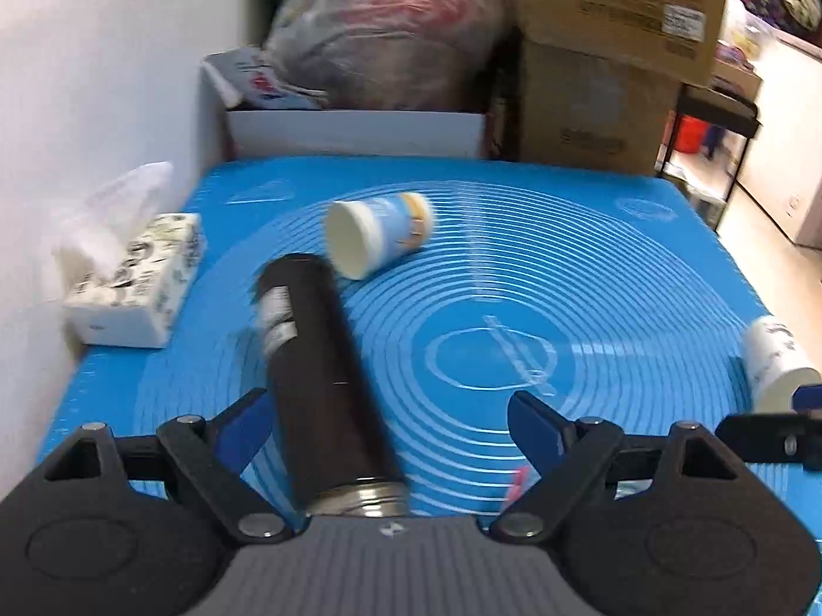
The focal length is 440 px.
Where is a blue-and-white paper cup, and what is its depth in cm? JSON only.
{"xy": [376, 238], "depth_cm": 36.1}
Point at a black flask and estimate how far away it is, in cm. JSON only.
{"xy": [320, 371], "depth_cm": 24.2}
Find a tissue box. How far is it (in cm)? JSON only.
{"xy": [136, 277], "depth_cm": 31.4}
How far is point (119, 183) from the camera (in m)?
0.318
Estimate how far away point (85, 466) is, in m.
0.075
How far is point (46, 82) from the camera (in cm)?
24.6
